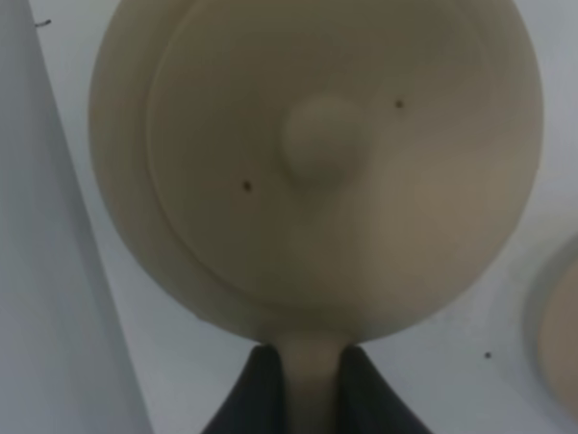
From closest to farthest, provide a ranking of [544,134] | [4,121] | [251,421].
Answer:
[251,421] → [544,134] → [4,121]

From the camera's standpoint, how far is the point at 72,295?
0.336 meters

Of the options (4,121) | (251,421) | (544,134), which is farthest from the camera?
(4,121)

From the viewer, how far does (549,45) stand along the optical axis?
219 mm

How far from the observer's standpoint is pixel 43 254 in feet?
1.081

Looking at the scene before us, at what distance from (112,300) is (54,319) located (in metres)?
0.044

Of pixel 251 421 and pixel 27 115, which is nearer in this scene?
pixel 251 421

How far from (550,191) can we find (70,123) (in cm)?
23.0

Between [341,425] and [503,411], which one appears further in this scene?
[503,411]

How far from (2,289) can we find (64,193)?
0.078 meters

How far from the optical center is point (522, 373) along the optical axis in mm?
261

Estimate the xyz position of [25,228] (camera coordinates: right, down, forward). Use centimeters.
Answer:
(-14.4, 0.6, 32.3)

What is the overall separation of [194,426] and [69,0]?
0.233 metres

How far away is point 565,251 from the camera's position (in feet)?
0.783

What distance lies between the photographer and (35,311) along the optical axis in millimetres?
347

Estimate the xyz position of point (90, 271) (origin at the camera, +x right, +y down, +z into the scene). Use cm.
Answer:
(-11.0, 3.0, 32.6)

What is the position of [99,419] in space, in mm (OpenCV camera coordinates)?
(-115, 123, 359)

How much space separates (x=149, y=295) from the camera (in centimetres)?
31.5

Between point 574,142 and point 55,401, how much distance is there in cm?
32.3

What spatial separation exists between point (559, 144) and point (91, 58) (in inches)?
8.46

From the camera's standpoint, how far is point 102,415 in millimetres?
358

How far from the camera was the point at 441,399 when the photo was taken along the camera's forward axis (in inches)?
11.01
